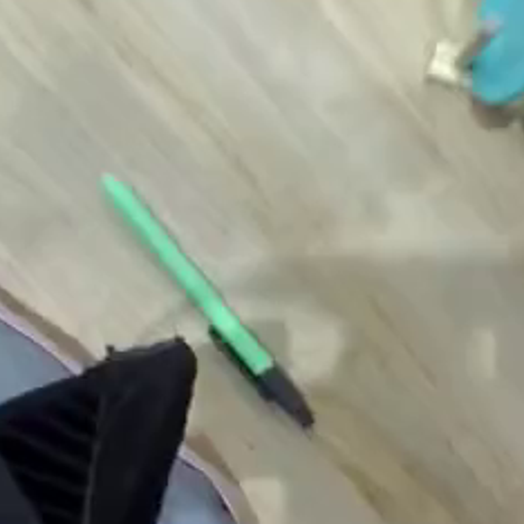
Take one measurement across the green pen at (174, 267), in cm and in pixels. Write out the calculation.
True size ≈ 14.4 cm
Edge pixels: (102, 180), (307, 426)
Size in the image = √((307 - 102)² + (426 - 180)²) = 320 px
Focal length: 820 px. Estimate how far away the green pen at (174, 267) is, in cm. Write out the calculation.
Depth = focal length · true size / size in the image = 820 · 14.4 / 320 = 36.9 cm
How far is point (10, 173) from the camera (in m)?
0.37
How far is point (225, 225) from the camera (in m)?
0.38
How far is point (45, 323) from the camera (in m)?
0.37
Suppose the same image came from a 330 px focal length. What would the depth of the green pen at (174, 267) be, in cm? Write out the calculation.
Depth = focal length · true size / size in the image = 330 · 14.4 / 320 = 14.8 cm
